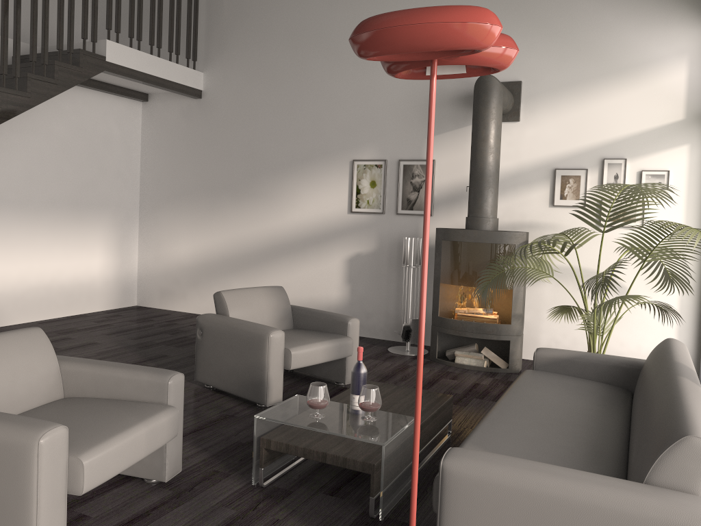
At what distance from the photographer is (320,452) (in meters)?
2.76

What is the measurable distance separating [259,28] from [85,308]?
3.95m

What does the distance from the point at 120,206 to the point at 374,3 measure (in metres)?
4.01

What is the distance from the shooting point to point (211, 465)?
315cm

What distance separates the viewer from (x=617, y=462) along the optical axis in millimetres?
2428

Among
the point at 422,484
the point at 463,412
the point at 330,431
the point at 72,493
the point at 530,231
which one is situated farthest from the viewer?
the point at 530,231

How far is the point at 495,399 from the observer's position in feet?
14.8

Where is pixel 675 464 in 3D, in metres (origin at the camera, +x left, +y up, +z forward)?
(-0.99, -0.69, 1.86)

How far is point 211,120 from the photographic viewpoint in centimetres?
747

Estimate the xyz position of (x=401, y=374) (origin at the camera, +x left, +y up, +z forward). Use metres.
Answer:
(-0.43, -1.14, 5.10)

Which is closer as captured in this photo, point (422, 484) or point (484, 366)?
point (422, 484)

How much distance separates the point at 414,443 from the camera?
1495 mm

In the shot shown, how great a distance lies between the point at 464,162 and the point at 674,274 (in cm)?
215

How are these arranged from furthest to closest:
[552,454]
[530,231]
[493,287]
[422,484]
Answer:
1. [530,231]
2. [493,287]
3. [422,484]
4. [552,454]

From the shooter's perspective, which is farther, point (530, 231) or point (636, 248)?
point (530, 231)

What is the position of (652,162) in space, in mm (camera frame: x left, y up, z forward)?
(-2671, 679, 5360)

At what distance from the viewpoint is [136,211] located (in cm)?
797

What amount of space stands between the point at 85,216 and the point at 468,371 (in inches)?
191

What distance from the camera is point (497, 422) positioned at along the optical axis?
2742 mm

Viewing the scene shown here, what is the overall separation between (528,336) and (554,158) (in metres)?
1.72

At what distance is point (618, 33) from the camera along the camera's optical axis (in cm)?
546

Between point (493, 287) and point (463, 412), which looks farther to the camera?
point (493, 287)

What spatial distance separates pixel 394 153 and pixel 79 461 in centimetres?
477
